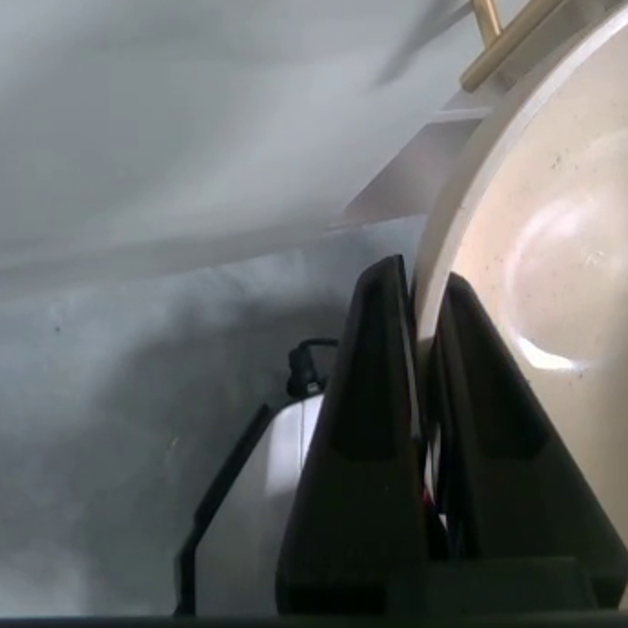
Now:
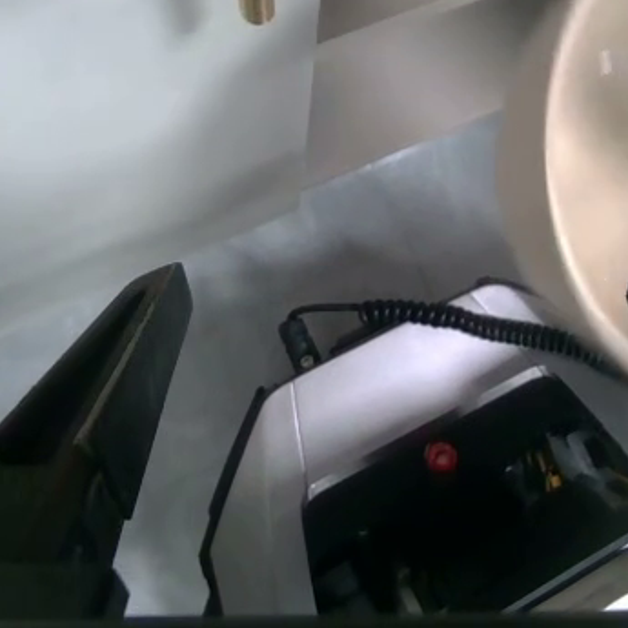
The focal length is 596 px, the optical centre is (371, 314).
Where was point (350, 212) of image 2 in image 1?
[337, 266]
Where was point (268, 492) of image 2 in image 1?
[268, 502]
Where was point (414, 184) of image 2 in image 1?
[395, 255]
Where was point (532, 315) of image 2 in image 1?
hidden
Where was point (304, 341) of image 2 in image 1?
[310, 370]
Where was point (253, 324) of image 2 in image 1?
[232, 351]
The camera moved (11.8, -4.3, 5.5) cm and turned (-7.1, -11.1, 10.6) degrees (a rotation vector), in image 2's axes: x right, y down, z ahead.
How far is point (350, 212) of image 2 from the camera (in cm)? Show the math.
Same point in image 1: (337, 266)
Lens distortion: small
With the camera's turn undone = (337, 266) rotated by (7.1, 11.1, -10.6) degrees = (437, 187)
Disparity in x = 437 - 350 = 87 px
Pixels from centre = 437 - 371 = 66 px
Depth = (focal length * move right - pixels from centre * move ahead) / disparity = (596 * 11.8 - 66 * 5.5) / 87 = (7032.8 - 363) / 87 = 6669.8 / 87 = 76.7 cm
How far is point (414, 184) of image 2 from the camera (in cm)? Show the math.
Same point in image 1: (395, 255)
Lens distortion: small
With the camera's turn undone = (395, 255) rotated by (7.1, 11.1, -10.6) degrees = (495, 162)
Disparity in x = 495 - 414 = 81 px
Pixels from centre = 495 - 371 = 124 px
Depth = (focal length * move right - pixels from centre * move ahead) / disparity = (596 * 11.8 - 124 * 5.5) / 81 = (7032.8 - 682) / 81 = 6350.8 / 81 = 78.4 cm
